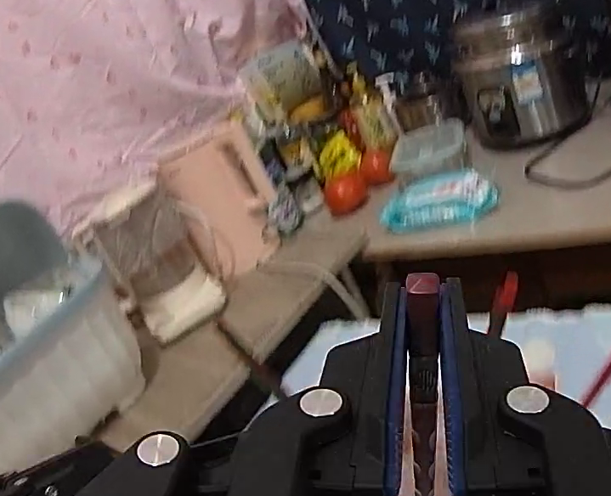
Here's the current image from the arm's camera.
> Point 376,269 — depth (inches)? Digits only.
35
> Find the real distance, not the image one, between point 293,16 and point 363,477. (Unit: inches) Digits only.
57
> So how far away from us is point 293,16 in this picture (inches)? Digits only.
54
